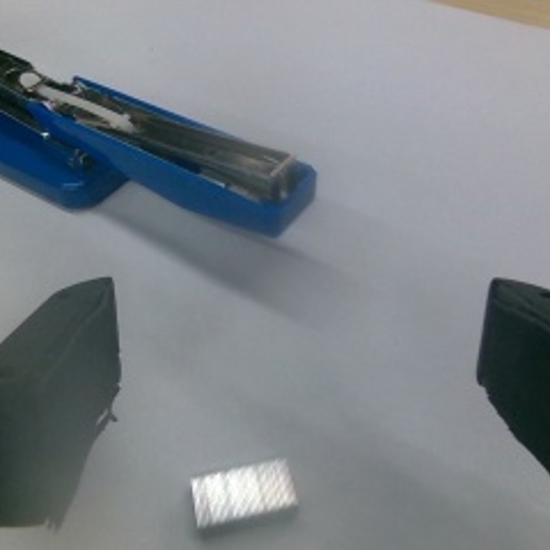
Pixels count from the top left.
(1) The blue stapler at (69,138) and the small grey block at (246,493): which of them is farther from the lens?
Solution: The blue stapler, I'd say.
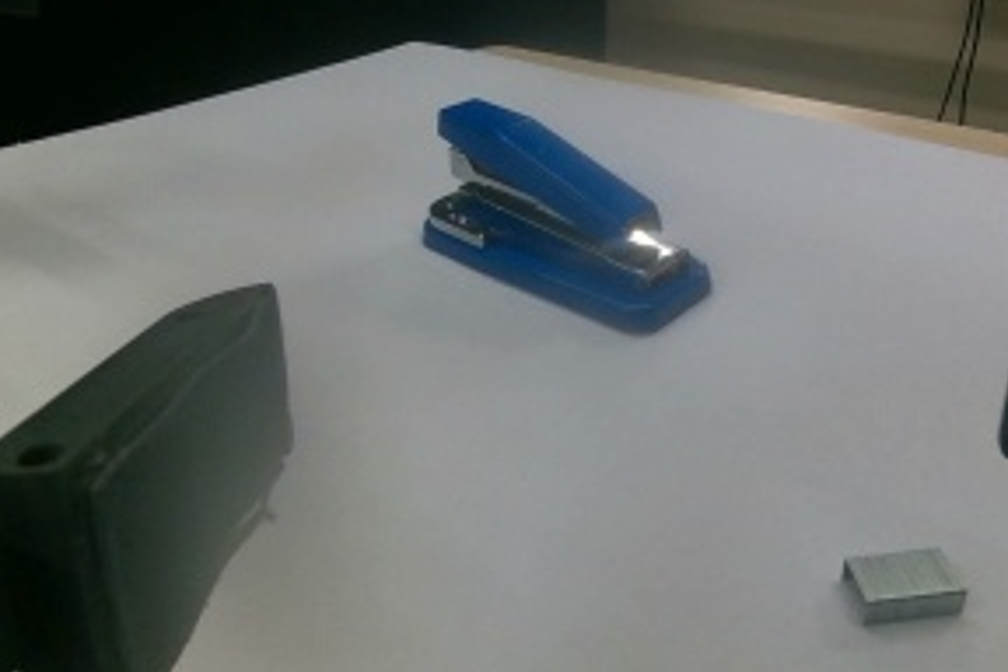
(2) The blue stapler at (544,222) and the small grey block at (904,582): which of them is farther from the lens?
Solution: The blue stapler, I'd say.
